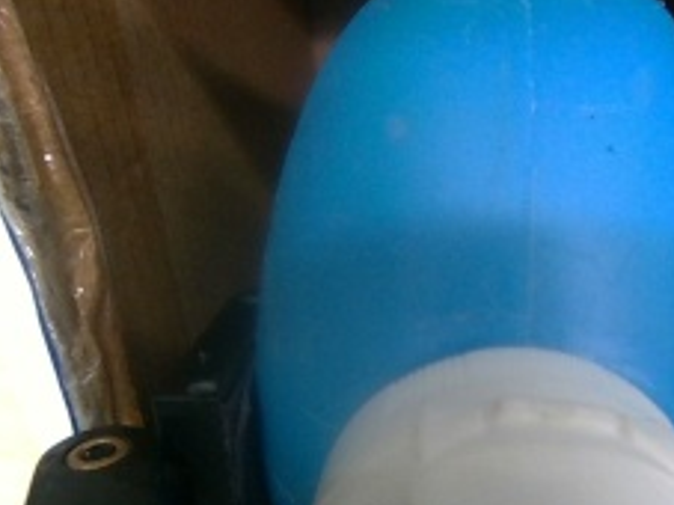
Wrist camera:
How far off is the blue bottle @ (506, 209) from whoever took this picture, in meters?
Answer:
That's 0.064 m.
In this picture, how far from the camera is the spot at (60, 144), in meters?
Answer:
It's 0.067 m away.
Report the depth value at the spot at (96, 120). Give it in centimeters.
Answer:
About 6.5 cm from the camera.
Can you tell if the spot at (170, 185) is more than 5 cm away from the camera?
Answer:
Yes.
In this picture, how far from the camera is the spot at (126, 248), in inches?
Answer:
The depth is 2.7 in.
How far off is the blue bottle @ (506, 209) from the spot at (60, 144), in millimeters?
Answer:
Around 45 mm.
